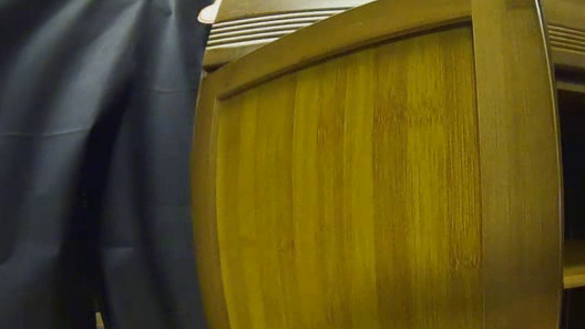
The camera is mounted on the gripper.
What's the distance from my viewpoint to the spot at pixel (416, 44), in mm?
160 millimetres
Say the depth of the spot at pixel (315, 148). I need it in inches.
7.8 inches
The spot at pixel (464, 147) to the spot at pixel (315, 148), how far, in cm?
8.5 centimetres
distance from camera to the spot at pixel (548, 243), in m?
0.105 metres
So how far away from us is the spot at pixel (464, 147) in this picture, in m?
0.137 metres
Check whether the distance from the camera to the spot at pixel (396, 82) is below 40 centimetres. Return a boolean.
True
